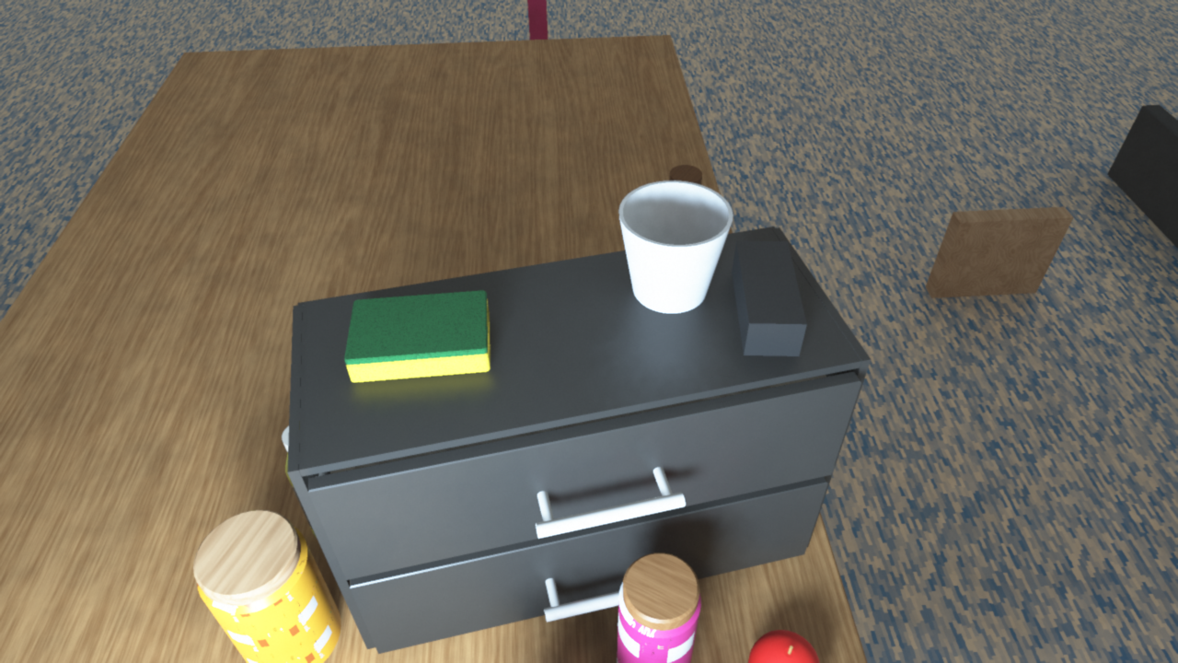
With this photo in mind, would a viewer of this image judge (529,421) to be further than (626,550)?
No

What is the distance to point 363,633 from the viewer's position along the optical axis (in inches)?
27.86

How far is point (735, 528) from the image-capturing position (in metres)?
0.71

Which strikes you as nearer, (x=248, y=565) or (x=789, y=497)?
(x=248, y=565)

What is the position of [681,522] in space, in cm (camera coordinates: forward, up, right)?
(68.6, -16.3, 7.9)

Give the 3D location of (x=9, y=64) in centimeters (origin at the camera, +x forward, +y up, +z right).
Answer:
(357.1, 118.4, -257.4)

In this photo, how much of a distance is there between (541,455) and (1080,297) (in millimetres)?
2353

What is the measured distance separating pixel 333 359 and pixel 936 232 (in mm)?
2429

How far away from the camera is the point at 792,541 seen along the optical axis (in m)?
0.76

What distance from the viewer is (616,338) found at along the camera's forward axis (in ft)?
2.08

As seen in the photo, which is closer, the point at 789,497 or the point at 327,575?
the point at 789,497

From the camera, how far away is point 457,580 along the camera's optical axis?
66.4cm

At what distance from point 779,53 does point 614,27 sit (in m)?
0.79

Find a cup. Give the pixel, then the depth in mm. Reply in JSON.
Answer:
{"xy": [673, 223], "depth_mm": 671}

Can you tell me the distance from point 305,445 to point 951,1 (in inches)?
169.41

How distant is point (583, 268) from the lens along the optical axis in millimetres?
696

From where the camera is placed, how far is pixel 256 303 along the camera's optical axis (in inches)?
42.10

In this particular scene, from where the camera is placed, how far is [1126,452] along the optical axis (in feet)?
6.48
